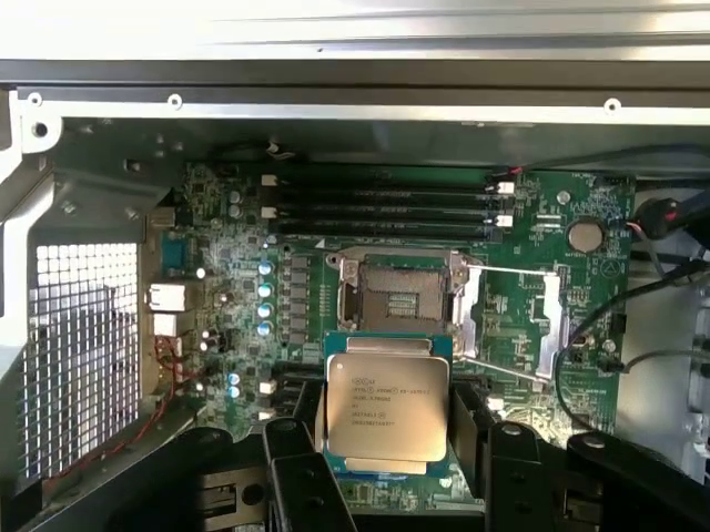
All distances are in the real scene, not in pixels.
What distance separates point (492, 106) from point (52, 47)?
0.148 metres

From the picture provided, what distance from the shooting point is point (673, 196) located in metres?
0.289

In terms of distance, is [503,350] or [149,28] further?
[503,350]

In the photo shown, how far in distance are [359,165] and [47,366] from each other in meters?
0.207

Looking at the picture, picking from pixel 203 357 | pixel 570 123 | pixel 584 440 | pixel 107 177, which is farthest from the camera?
pixel 203 357

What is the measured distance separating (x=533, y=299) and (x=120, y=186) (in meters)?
0.252

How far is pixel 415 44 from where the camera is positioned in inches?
5.43

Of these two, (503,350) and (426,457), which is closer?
(426,457)

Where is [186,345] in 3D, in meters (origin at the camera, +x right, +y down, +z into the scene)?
(-0.117, 0.052, 0.305)

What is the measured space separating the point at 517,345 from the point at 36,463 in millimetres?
270

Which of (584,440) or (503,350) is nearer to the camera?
(584,440)

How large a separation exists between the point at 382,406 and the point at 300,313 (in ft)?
0.535

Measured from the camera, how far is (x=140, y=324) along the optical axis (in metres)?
0.277

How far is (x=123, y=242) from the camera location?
0.257 metres

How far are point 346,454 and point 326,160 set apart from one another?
20.2cm

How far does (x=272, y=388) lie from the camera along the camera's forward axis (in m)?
0.293

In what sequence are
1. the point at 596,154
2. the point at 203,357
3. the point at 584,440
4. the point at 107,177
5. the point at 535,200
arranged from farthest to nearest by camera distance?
the point at 203,357 → the point at 535,200 → the point at 596,154 → the point at 107,177 → the point at 584,440

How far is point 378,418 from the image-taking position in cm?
14.2

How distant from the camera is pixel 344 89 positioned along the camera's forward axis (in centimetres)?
13.9

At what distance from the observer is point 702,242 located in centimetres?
27.8

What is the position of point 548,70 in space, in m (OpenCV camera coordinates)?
(0.059, -0.061, 0.131)

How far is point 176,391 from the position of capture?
30.5 cm

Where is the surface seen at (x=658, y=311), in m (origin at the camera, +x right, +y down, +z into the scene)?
(0.206, 0.028, 0.293)
